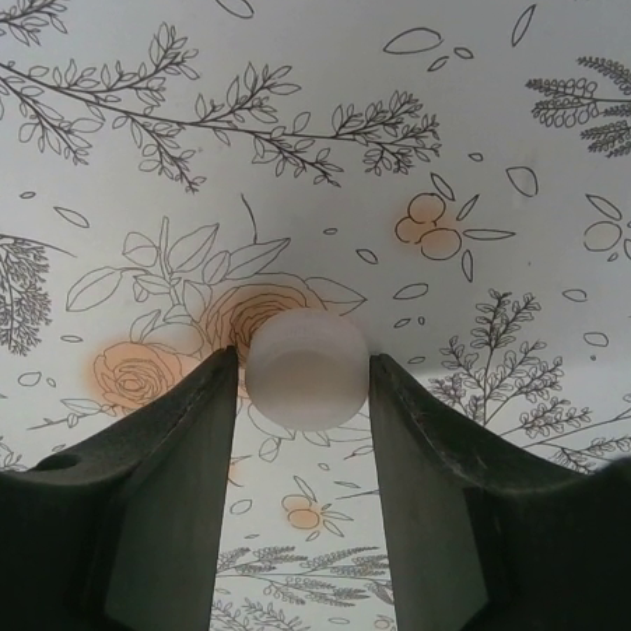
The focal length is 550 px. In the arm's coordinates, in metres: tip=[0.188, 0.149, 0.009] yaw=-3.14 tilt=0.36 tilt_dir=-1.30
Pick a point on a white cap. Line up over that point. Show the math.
White cap: pixel (305, 368)
Going straight down, the gripper lands at: (301, 363)
Offset right in the picture ≈ 0.002 m
Offset up in the picture ≈ 0.006 m
Picture right, in the arm's axes = (cos(yaw), sin(yaw)) = (cos(-3.14), sin(-3.14)) = (-1.000, -0.002)
Picture up, in the arm's axes = (-sin(yaw), cos(yaw)) = (0.002, -1.000)
Move = offset right × picture right + offset up × picture up = 0.002 × (-1.000, -0.002) + 0.006 × (0.002, -1.000) = (-0.002, -0.006) m
Goal = tip + move = (0.188, 0.149) + (-0.002, -0.006) = (0.186, 0.143) m
Length of the move = √((-0.002)² + (-0.006)²) = 0.006 m
Lined up before moving (within 0.02 m)? 0.006 < 0.02, so yes
